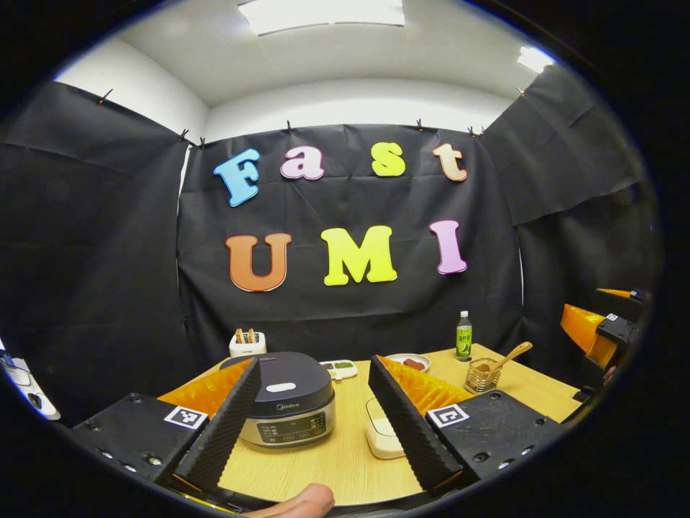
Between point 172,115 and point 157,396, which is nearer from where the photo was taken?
point 157,396

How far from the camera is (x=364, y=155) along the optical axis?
1.15m

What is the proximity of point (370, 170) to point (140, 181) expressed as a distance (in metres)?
1.18

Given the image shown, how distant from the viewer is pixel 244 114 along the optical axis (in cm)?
158.7

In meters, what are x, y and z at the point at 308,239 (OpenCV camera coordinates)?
(-0.173, -0.108, 1.086)

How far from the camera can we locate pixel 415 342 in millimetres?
1044

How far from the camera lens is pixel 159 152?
2.541ft

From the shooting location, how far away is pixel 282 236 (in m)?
1.07

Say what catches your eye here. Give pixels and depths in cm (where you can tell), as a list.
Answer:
- dark rice cooker (287, 406): 27.6 cm
- wire chopstick holder (482, 374)
- wooden spoon (513, 354)
- wooden table (330, 460)
- white holder (248, 347): 62.2 cm

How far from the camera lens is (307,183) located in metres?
1.12

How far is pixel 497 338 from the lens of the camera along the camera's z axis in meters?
0.99

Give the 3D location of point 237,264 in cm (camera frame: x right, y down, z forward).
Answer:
(-51.5, 2.8, 101.5)

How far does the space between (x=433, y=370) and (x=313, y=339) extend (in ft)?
1.88

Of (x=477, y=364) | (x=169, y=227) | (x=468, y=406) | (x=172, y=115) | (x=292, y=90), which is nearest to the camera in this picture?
(x=468, y=406)

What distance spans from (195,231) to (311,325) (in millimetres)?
797

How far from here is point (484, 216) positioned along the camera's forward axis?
1.11m

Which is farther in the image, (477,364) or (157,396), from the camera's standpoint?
(157,396)

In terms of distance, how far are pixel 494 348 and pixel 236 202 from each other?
5.457 ft
